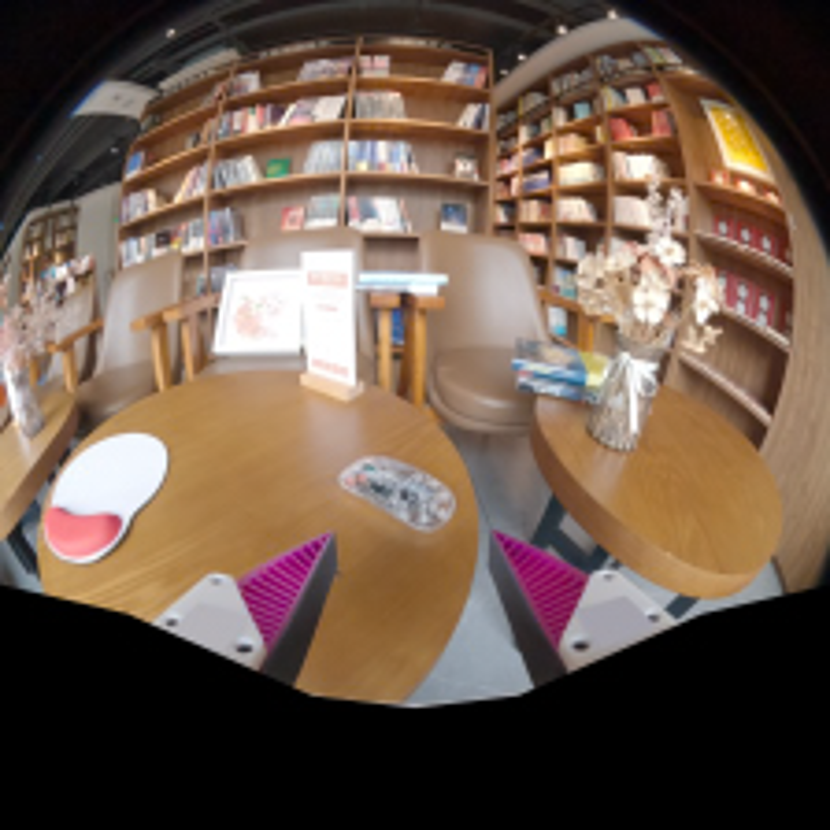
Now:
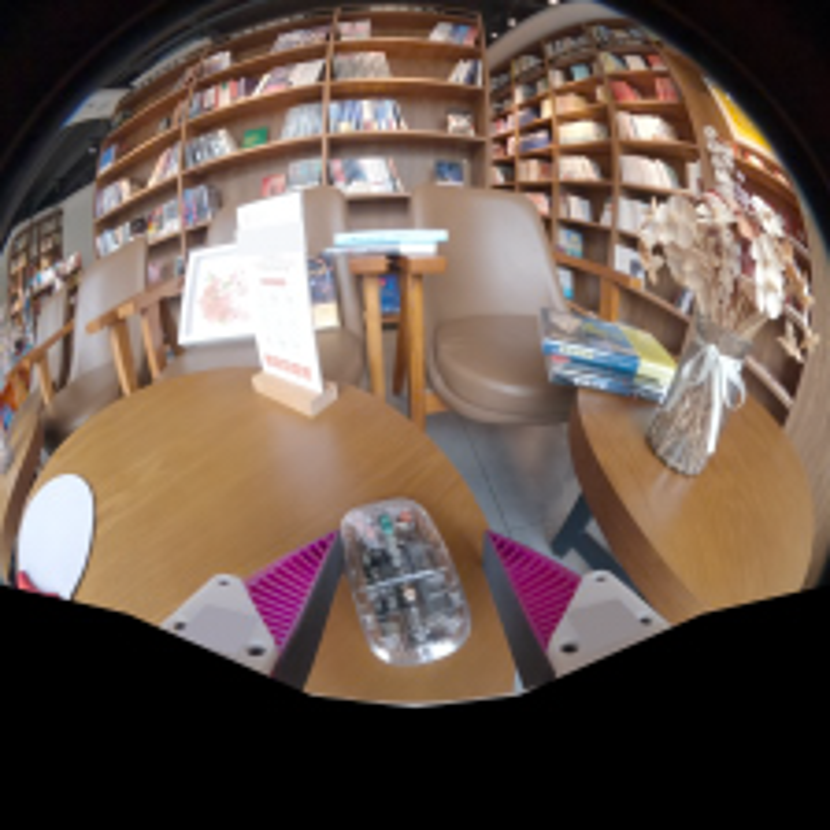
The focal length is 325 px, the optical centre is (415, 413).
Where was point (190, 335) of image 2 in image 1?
[224, 346]
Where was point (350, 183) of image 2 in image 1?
[364, 221]
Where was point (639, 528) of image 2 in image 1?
[570, 475]
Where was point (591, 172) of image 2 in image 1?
[586, 213]
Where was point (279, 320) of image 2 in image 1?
[328, 334]
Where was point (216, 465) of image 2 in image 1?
[279, 426]
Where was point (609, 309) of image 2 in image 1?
[585, 341]
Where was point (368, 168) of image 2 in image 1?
[381, 208]
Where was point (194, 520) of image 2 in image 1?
[265, 455]
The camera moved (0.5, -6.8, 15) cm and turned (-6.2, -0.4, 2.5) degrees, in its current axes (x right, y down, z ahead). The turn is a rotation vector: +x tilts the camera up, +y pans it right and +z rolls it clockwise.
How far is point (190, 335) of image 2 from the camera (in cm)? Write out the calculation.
Match in image 1: (224, 346)
Lens distortion: too large to triangulate
Depth by eye ≈ 71.6 cm
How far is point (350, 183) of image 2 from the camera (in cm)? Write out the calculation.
Match in image 1: (364, 221)
Lens distortion: too large to triangulate
Depth by eye ≈ 136.9 cm
